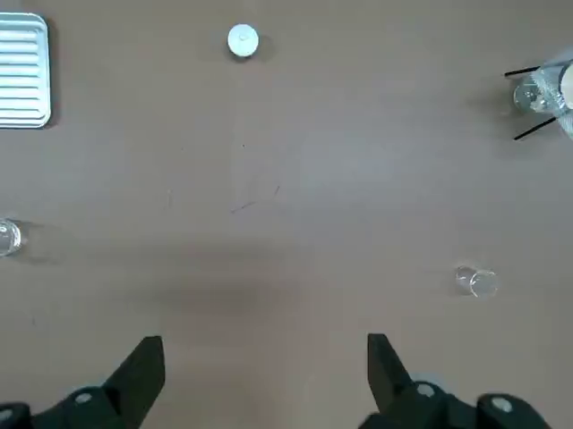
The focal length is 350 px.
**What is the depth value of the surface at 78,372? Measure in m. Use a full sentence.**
From where the picture was taken, the surface at 78,372 is about 0.66m away.

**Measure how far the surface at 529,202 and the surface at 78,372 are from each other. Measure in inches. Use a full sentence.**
The Euclidean distance from the surface at 529,202 to the surface at 78,372 measures 36in.

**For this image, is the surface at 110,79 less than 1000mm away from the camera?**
yes

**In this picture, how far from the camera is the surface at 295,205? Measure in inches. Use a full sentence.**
The camera is separated from the surface at 295,205 by 25in.

